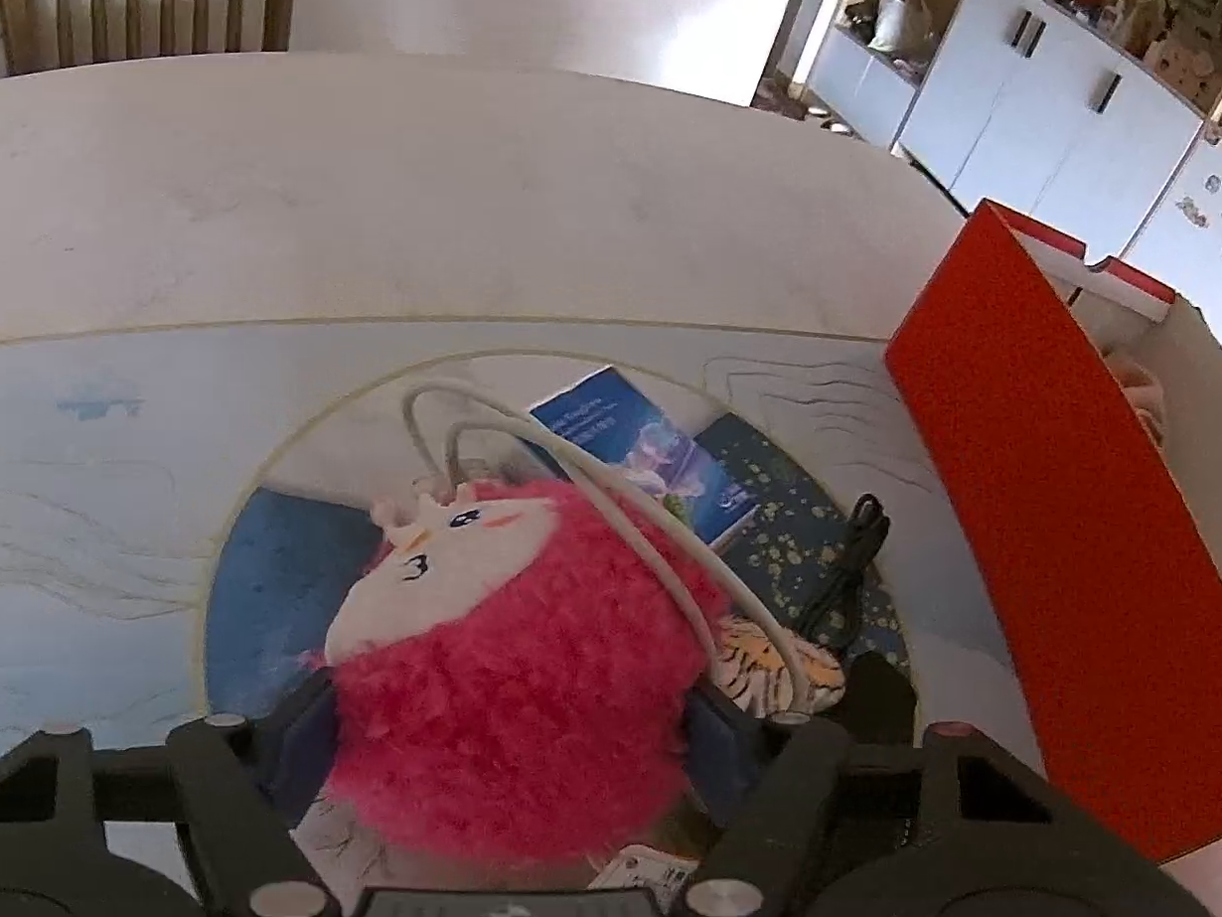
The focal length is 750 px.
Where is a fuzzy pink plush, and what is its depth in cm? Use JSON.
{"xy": [517, 732], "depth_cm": 13.1}
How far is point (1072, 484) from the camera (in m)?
0.221
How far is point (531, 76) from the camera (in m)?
0.476
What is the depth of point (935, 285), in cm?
30.4
